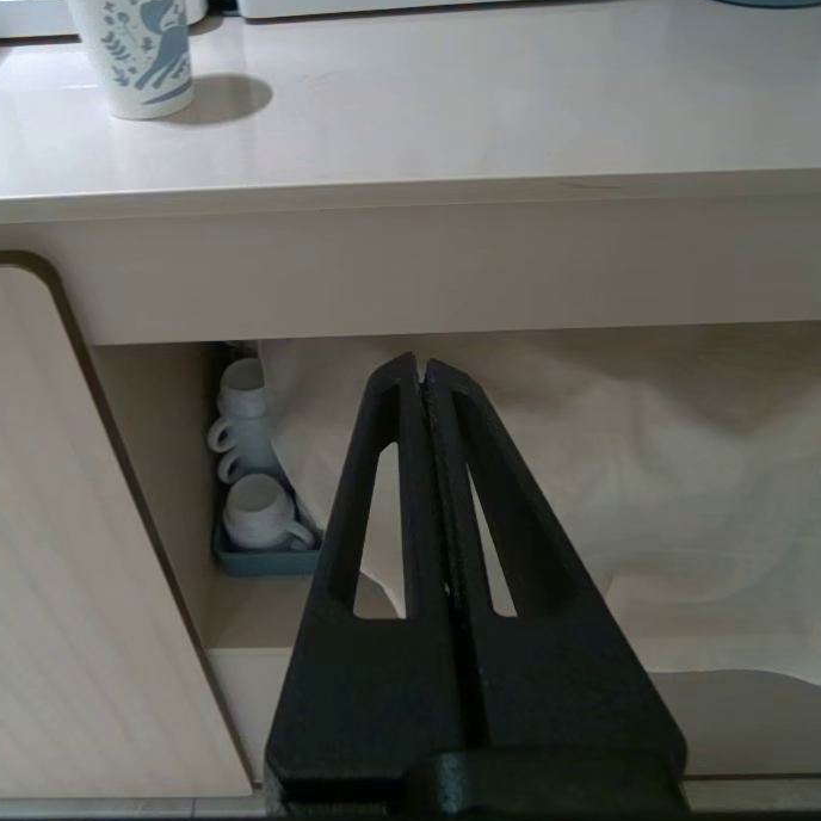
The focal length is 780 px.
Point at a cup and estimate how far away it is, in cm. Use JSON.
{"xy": [128, 41], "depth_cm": 41.9}
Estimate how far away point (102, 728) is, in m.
0.845
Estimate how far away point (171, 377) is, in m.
0.658
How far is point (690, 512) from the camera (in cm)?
71.0
